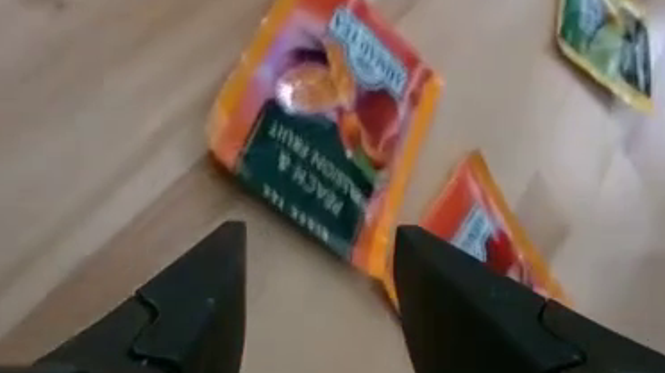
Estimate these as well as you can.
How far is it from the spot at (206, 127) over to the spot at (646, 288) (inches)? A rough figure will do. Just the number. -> 9
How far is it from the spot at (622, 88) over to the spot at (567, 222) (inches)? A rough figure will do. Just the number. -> 3
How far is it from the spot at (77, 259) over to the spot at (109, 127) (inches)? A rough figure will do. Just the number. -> 1
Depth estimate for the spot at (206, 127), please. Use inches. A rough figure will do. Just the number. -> 5
